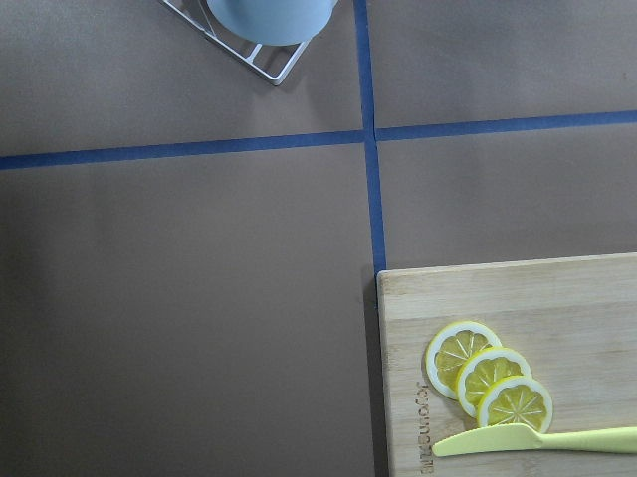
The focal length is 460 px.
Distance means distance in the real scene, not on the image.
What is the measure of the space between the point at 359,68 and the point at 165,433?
1.048 feet

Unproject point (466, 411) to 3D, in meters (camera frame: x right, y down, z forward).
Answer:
(0.110, 0.128, 0.345)

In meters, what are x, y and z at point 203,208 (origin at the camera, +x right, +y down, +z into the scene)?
(-0.088, -0.025, 0.355)

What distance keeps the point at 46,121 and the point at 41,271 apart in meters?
0.114

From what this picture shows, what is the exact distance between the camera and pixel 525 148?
0.362m

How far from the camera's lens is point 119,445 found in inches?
13.97

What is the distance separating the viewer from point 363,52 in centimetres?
35.8

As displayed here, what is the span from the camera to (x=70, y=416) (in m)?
0.353

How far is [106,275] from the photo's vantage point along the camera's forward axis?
1.159 feet

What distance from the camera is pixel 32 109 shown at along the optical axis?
350mm

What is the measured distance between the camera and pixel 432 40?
359mm

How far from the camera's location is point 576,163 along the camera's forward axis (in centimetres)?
36.3

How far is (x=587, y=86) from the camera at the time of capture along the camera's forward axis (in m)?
0.363

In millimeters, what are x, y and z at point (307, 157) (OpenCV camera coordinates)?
(-9, -65, 357)

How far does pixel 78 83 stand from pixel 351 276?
0.255m

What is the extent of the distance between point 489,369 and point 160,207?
0.902 feet

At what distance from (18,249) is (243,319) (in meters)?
0.179

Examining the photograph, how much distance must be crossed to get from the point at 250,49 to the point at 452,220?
7.97 inches
